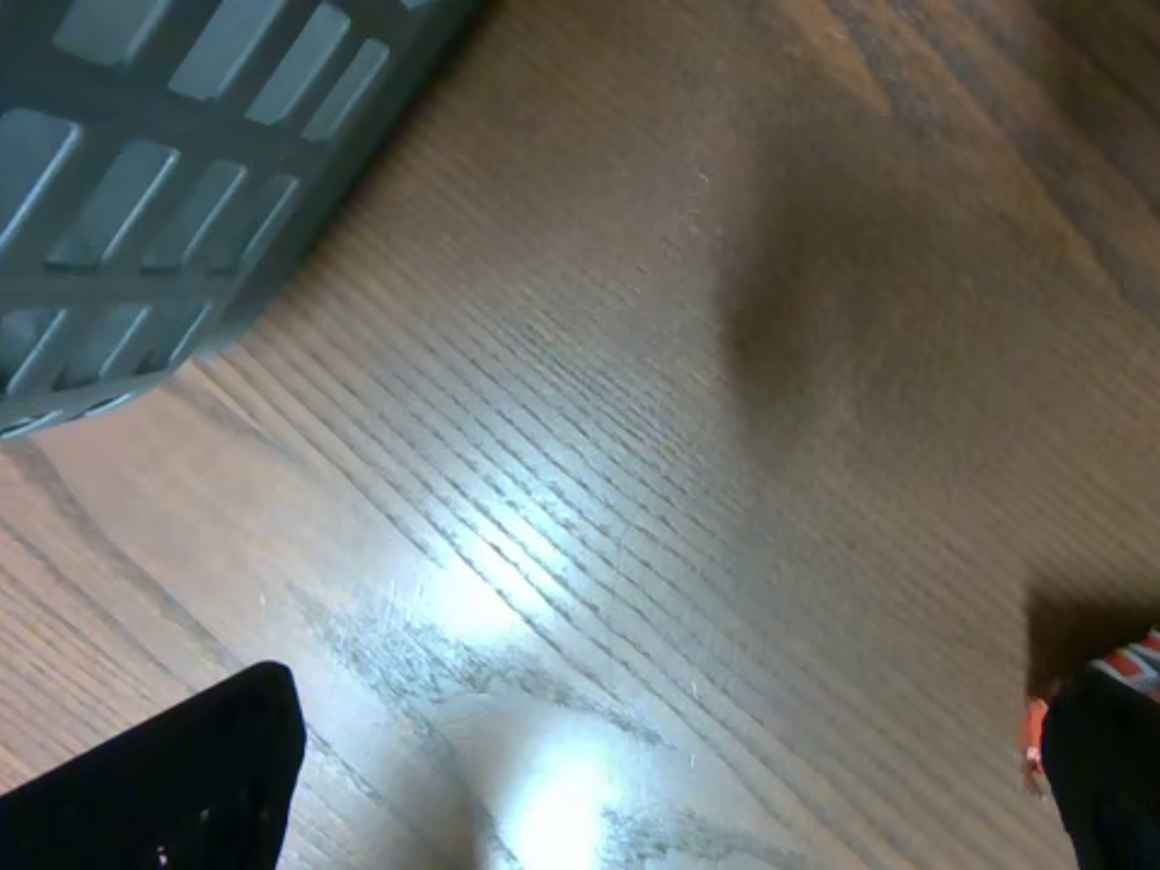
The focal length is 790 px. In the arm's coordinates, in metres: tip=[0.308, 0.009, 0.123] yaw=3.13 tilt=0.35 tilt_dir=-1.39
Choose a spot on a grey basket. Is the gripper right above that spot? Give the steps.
Grey basket: pixel (131, 136)
Going straight down, the gripper lands at: (696, 502)
Offset right in the image: about -0.089 m
Offset up in the image: about 0.077 m
Image right, in the arm's axes = (cos(yaw), sin(yaw)) = (cos(3.13), sin(3.13)) = (-1.000, 0.012)
Image up, in the arm's axes = (-sin(yaw), cos(yaw)) = (-0.012, -1.000)
Move = offset right * image right + offset up * image up = -0.089 * (-1.000, 0.012) + 0.077 * (-0.012, -1.000) = (0.088, -0.078) m
New position = tip + move = (0.308, 0.009) + (0.088, -0.078) = (0.396, -0.069) m
Length of the move = sqrt(0.088^2 + (-0.078)^2) = 0.118 m
Lined up (within 0.02 m)? 0.118 >= 0.02, so no
